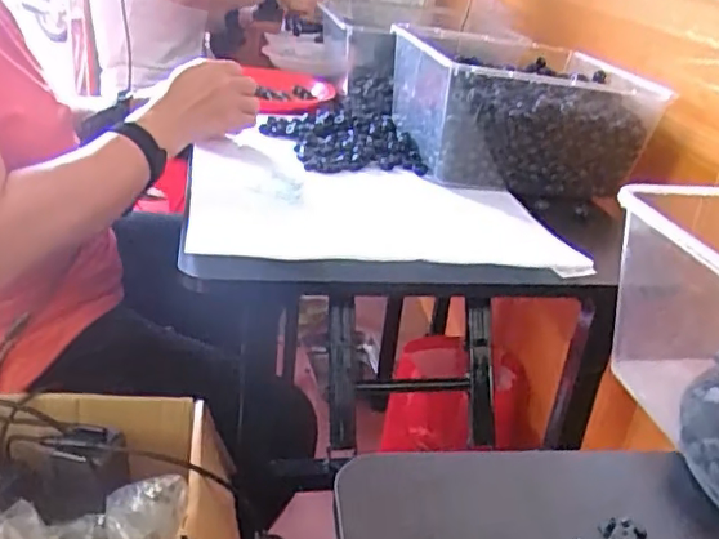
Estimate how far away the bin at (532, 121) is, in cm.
101.6
